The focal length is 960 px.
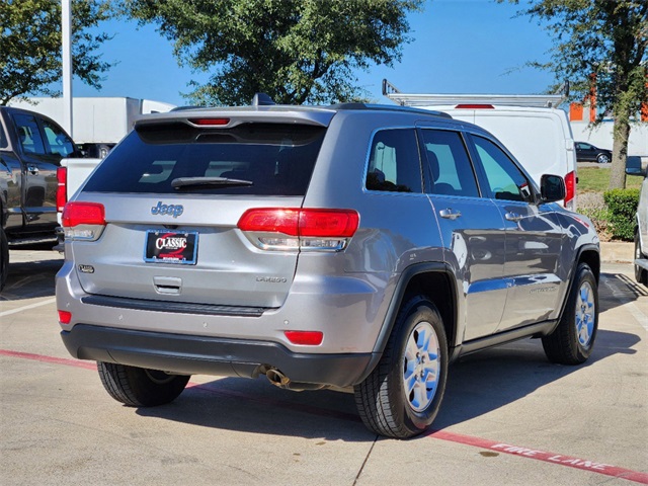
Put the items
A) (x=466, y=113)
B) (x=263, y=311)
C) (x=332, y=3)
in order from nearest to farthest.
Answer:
(x=263, y=311) < (x=466, y=113) < (x=332, y=3)

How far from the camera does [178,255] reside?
4.98 m

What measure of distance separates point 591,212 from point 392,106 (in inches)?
593

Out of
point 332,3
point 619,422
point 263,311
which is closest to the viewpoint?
point 263,311

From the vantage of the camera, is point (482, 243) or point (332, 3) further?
point (332, 3)

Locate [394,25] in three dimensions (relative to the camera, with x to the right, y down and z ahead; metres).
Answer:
(2.24, -6.91, 30.61)

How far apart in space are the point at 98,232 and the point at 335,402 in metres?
2.04

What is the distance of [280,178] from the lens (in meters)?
4.93

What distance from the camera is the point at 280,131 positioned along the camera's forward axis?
5148 millimetres

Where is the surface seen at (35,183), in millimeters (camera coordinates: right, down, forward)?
(-3566, -733, 11914)

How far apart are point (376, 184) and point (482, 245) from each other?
49.2 inches

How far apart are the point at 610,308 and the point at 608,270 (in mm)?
4387

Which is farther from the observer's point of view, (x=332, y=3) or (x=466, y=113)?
(x=332, y=3)

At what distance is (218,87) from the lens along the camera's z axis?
3097 centimetres

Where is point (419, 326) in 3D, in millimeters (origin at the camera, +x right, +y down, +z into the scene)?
(543, 474, 5457)

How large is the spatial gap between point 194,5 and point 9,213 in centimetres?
1815

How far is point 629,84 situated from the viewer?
75.8 ft

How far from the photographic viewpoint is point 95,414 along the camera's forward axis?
5.88m

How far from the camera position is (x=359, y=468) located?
16.0ft

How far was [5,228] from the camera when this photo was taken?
11484 mm

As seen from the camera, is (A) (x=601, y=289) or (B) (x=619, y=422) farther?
(A) (x=601, y=289)

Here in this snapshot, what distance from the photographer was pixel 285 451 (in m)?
5.17

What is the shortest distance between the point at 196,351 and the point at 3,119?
26.0ft
